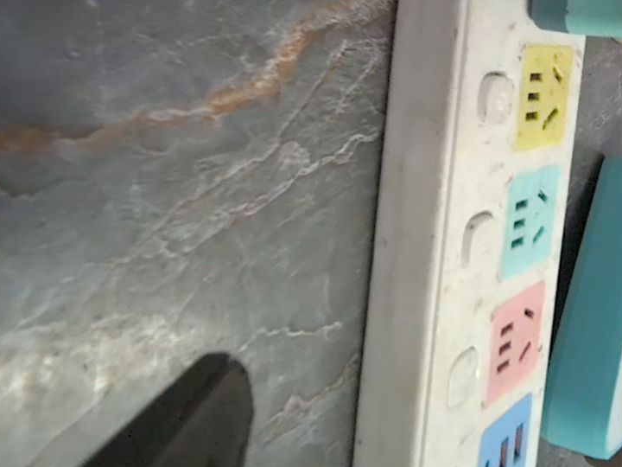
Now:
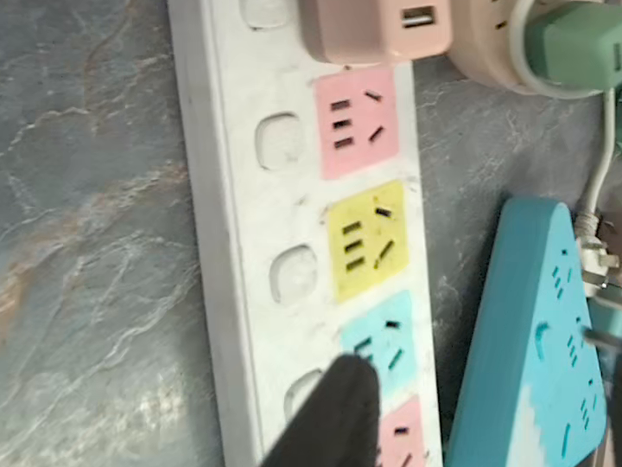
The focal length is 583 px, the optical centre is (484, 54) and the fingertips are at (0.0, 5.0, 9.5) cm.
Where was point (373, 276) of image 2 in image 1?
[540, 136]
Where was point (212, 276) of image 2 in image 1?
[415, 90]
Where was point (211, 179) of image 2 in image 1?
out of view
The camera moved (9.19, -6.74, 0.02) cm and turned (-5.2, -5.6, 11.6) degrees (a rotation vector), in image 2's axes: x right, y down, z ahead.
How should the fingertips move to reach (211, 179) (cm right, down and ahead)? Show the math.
In image 1: out of view, so can't triangulate
Estimated depth ≈ 17.5 cm
Right of the camera ≈ -8.2 cm
Down from the camera ≈ 3.5 cm
From the fingertips = (right, down, depth) − fingertips = (-8.2, 3.5, 17.5) − (0.0, 5.0, 9.5) = (-8.2, -1.5, 8.0) cm
Between the fingers? no
